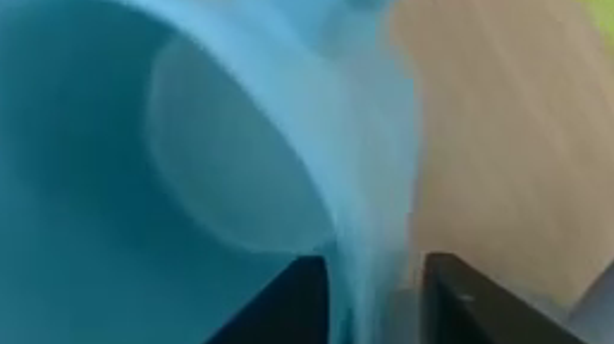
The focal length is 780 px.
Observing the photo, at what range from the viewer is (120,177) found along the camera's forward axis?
0.16 metres

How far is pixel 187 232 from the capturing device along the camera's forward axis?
170mm

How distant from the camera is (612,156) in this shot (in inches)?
6.78

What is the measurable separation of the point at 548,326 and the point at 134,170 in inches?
4.23

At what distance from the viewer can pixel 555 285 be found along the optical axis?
7.23 inches

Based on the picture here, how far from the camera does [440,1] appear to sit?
0.566 feet

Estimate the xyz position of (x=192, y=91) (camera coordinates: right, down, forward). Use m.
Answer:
(-0.024, -0.017, 0.161)

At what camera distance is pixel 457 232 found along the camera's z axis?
18.7cm

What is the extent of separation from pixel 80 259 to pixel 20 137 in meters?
0.03

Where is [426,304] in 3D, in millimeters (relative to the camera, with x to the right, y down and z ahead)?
(15, 16, 96)

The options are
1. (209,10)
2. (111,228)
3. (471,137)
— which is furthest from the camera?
(471,137)

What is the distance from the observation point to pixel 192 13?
0.09 meters

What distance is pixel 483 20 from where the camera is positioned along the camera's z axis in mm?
171

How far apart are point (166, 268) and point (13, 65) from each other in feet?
0.18

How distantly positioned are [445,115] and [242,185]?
0.165 ft

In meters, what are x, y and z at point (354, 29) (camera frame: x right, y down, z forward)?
(0.007, -0.021, 0.112)

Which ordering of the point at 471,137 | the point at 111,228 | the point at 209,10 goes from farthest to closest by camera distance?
the point at 471,137, the point at 111,228, the point at 209,10

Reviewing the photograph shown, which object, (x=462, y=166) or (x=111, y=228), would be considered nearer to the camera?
(x=111, y=228)

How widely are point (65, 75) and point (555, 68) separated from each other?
0.10 meters

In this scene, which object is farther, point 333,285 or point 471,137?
point 471,137

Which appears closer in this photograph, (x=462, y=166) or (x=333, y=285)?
(x=333, y=285)

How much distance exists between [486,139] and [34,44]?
0.332 ft

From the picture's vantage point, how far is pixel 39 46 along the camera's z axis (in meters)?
0.13
